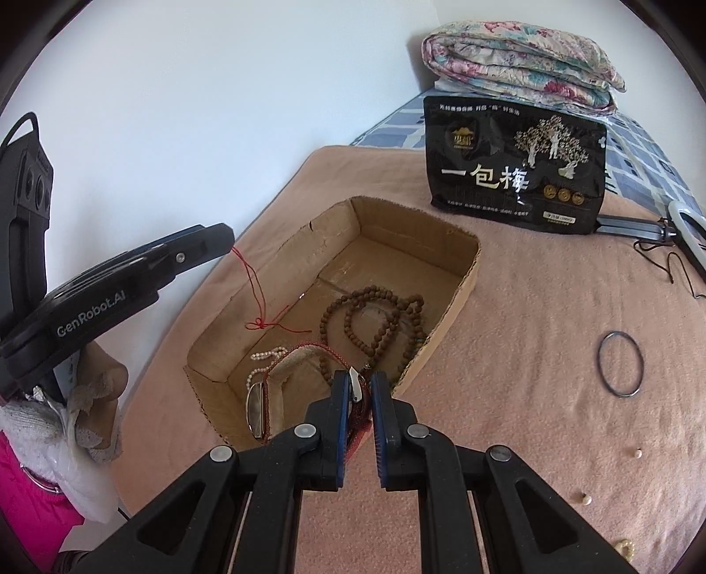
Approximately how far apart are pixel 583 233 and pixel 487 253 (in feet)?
0.513

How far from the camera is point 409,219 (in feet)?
0.865

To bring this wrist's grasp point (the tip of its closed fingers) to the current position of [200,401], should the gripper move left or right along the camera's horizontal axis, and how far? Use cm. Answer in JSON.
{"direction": "left", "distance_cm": 13.1}

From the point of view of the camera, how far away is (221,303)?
340mm

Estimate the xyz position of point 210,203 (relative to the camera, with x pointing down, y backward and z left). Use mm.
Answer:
(-166, -369, 233)

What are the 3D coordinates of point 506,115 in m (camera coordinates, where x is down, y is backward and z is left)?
(-0.218, -0.217, -0.172)

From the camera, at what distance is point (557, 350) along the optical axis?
0.198 meters

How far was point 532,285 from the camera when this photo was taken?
243 millimetres

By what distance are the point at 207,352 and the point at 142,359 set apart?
21.8cm

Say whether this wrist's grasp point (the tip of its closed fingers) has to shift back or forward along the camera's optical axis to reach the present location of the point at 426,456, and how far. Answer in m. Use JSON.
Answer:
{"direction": "back", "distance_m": 0.066}

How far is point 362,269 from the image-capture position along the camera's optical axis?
0.302 meters

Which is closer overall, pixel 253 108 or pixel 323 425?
pixel 323 425

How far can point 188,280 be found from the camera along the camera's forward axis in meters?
0.378

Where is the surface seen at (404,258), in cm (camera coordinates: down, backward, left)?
(-5.4, -29.7, -5.5)

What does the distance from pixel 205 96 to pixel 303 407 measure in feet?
1.494

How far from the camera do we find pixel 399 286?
27.8cm

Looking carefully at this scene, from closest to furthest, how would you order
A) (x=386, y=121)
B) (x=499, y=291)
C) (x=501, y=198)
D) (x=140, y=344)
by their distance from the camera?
(x=499, y=291), (x=501, y=198), (x=140, y=344), (x=386, y=121)

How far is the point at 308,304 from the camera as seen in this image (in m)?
0.297

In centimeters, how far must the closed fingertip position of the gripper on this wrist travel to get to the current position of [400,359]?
11.3

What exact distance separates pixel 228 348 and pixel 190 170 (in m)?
0.281

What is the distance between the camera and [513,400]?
0.624ft

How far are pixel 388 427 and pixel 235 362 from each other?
242mm

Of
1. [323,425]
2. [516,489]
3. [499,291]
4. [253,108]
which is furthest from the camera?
[253,108]

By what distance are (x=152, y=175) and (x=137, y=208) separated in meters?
0.051

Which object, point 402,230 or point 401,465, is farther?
point 402,230

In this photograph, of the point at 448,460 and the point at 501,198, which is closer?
the point at 448,460

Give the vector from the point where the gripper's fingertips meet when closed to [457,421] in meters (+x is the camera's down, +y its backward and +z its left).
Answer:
(0.056, -0.067, -0.082)
